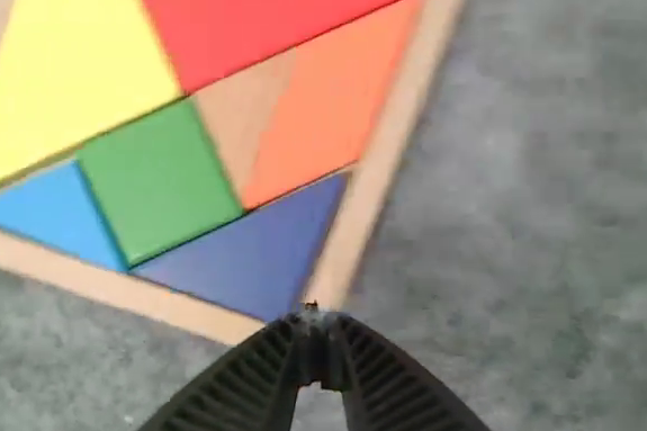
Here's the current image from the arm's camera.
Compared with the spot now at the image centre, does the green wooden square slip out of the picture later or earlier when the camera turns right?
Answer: earlier
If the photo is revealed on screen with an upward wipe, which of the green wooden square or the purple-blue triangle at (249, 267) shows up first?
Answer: the purple-blue triangle
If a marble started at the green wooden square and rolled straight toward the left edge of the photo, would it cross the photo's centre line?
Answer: no
